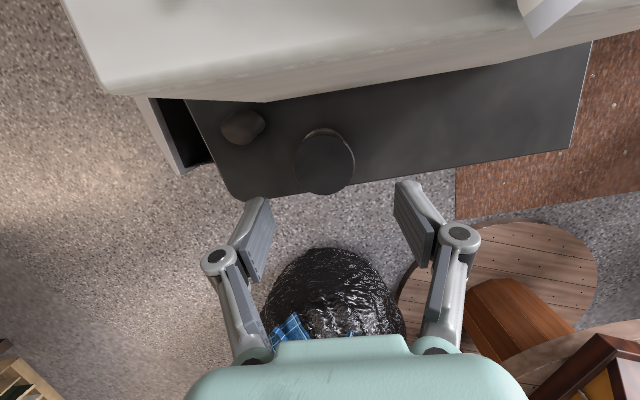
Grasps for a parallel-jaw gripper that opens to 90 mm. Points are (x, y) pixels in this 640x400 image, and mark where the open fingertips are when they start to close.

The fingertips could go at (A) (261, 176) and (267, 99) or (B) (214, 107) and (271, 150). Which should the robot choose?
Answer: B

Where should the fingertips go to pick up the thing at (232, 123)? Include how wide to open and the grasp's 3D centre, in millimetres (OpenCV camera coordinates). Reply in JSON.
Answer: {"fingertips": [[226, 102], [264, 147]], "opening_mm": 49, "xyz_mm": [-67, -67, 207]}

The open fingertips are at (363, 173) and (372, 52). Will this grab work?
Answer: No

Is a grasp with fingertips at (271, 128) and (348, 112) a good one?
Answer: No

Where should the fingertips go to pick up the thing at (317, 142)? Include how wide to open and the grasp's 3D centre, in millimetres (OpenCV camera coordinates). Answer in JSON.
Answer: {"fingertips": [[284, 156], [364, 157]], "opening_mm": 68, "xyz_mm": [4, -36, 194]}

